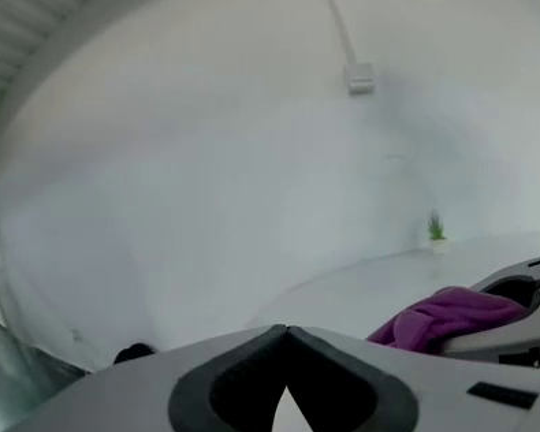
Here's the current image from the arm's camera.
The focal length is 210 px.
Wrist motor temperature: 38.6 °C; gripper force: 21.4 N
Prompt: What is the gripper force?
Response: The gripper force is 21.4 N.

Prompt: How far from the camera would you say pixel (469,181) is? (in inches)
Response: 21.0

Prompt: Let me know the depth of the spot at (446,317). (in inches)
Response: 4.4

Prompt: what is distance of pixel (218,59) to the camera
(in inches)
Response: 25.2

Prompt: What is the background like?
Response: It is a mostly bare, pale wall or backdrop.

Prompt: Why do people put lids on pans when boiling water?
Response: A lid traps heat, so the water boils faster.

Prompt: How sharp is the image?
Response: Rather soft and slightly blurry.

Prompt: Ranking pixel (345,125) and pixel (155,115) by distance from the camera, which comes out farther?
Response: pixel (155,115)

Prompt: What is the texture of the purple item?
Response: It looks soft and is bunched into folds.

